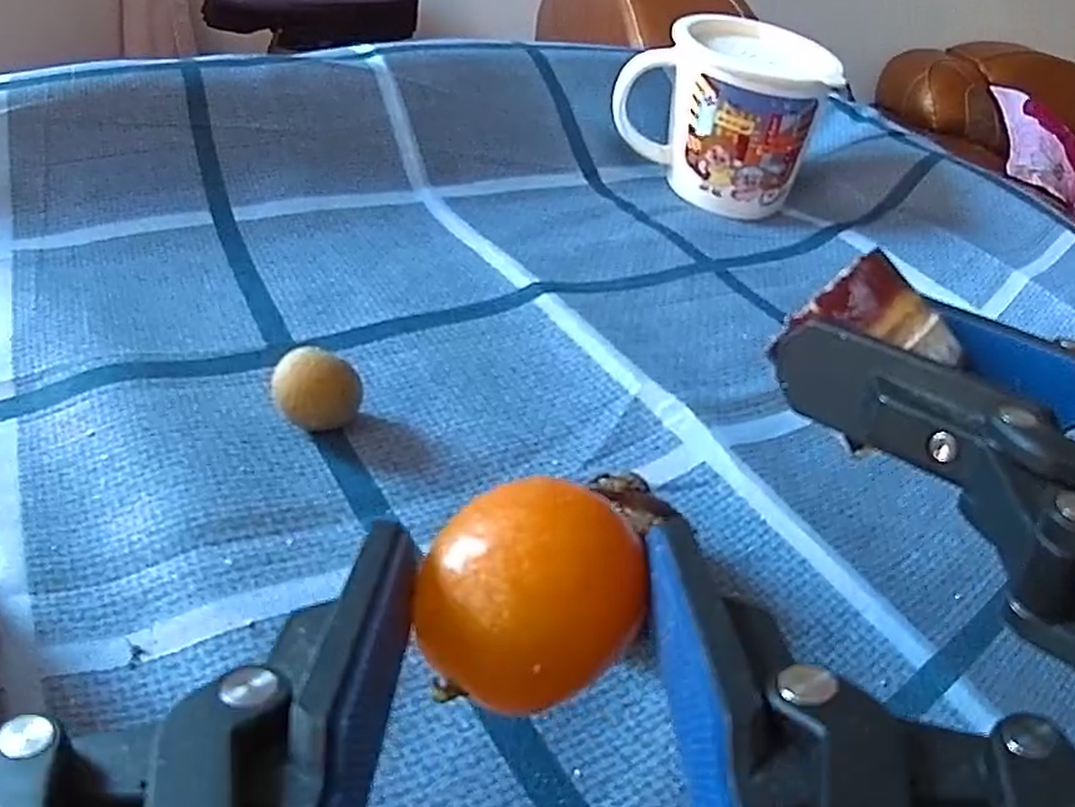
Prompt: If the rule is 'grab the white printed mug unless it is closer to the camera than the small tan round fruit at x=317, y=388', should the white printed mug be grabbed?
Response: yes

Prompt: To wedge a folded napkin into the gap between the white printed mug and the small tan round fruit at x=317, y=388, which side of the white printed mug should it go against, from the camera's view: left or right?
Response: left

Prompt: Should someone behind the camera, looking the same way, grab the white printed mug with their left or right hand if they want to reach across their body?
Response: left

